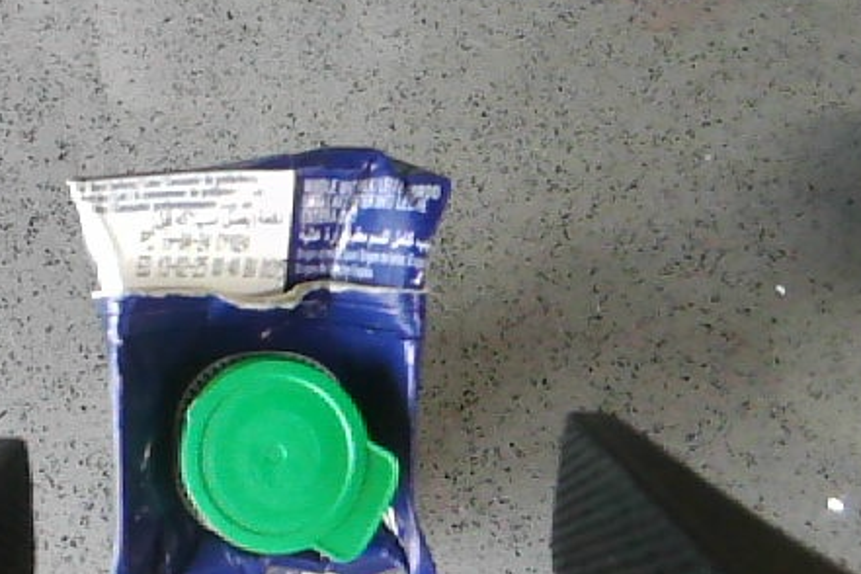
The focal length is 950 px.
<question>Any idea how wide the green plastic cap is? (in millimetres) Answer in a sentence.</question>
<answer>The width of the green plastic cap is 36 millimeters.</answer>
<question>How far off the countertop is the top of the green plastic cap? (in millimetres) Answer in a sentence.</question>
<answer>Measured up from the countertop, the highest point of the green plastic cap is at 200 millimeters.</answer>
